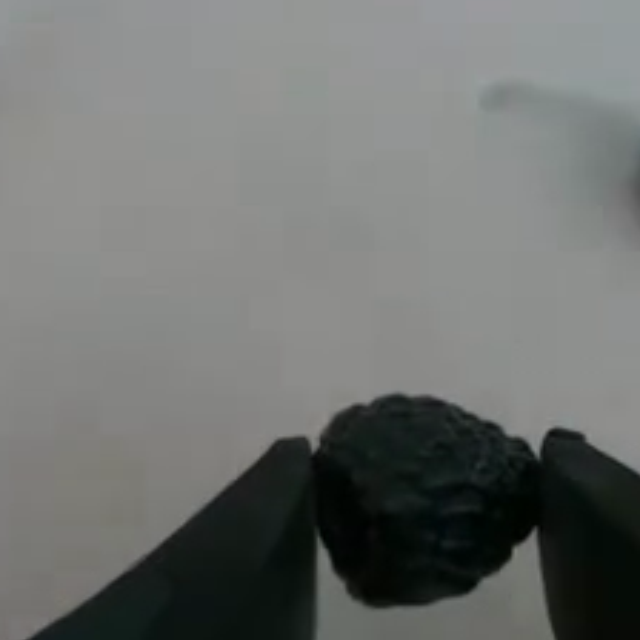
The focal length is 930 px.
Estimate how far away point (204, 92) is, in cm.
16.0
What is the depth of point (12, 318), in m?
0.139
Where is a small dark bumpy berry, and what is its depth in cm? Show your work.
Location: (427, 478)
Edges: (427, 398), (427, 604)
Apparent size = 604 - 398 = 206 px
Actual size ≈ 2.3 cm
Distance from the camera = focal length · actual size / apparent size = 930 · 2.3 / 206 = 10.4 cm
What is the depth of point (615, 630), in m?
0.082
